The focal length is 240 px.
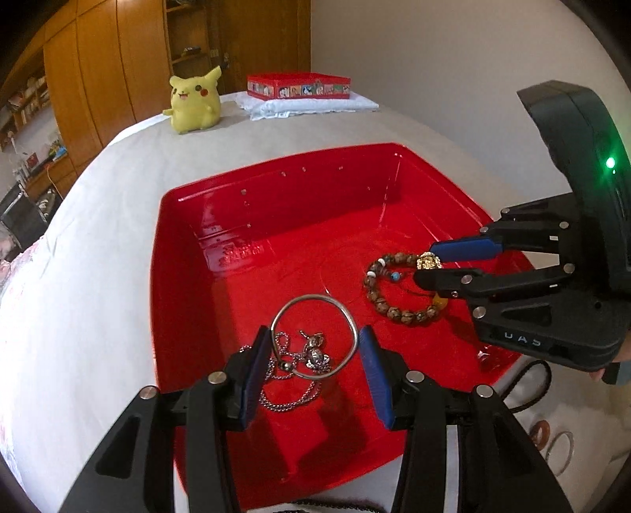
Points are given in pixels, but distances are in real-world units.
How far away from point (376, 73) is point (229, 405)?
5.903ft

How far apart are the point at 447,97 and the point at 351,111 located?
2.474ft

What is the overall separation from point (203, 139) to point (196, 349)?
453 mm

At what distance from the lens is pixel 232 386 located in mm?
75

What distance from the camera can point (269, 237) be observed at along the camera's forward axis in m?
0.233

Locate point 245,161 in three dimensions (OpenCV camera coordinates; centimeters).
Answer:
(-10.8, -16.6, 33.6)

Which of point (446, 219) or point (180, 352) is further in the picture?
point (446, 219)

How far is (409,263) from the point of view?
20.6 centimetres

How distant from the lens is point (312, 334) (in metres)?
0.172

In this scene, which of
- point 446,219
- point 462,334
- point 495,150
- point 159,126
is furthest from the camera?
point 495,150

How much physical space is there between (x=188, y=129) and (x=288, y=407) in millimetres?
599

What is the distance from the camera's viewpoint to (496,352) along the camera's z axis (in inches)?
5.84

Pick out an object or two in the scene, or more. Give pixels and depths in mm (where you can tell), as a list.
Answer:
- gold pendant (428,261): 170 mm
- white cloth (302,106): 486 mm
- silver bangle (315,304)
- red plastic tray (275,189): 221 mm
- silver chain (292,390)
- black cord (532,387)

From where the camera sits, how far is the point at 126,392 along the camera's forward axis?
129 millimetres

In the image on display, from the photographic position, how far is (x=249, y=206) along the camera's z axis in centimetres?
22.2

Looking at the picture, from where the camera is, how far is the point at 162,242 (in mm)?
149

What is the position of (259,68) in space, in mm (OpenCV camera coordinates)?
(-567, -2029, 1775)
